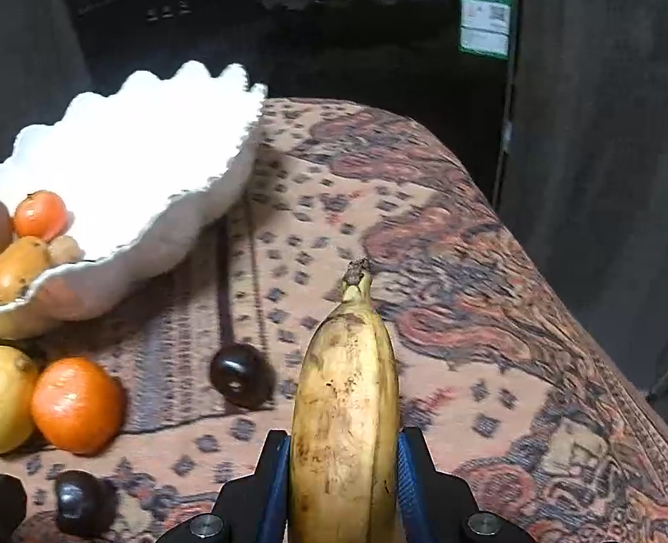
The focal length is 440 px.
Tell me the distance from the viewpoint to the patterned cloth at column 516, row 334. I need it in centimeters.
It's about 19.8 cm away.
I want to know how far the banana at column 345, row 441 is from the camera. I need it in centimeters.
The depth is 10.1 cm.
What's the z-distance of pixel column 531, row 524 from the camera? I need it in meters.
The depth is 0.133 m.
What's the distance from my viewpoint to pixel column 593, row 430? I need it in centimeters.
Depth: 15.7 cm.
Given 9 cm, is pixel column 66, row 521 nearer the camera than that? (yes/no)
No.
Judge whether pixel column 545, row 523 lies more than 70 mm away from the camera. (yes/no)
Yes.
